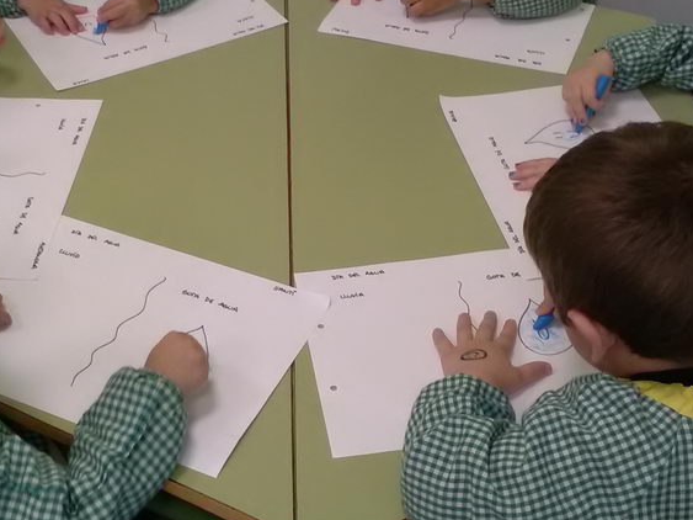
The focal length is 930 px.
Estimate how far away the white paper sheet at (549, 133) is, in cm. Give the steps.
Edges: (444, 117), (659, 117)
Physical size ≈ 31.8 cm
Apparent size = 659 − 444 = 215 px
Depth = focal length × physical size ÷ apparent size = 930 × 31.8 ÷ 215 = 137.6 cm
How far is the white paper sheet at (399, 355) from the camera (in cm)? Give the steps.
Edges: (325, 427), (591, 370)
Physical size ≈ 31.1 cm
Apparent size = √((591 − 325)² + (427 − 370)²) = 272 px
Depth = focal length × physical size ÷ apparent size = 930 × 31.1 ÷ 272 = 106.3 cm
